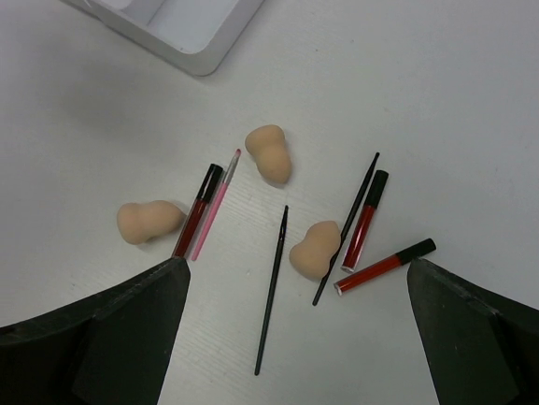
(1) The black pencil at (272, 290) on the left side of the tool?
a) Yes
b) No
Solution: a
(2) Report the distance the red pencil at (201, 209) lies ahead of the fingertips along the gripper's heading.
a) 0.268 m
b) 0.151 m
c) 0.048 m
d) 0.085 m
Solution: b
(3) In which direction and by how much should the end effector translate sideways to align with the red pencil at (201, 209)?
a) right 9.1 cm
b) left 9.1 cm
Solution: b
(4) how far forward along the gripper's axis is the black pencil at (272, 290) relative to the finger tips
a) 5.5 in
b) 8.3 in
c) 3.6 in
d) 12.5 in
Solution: c
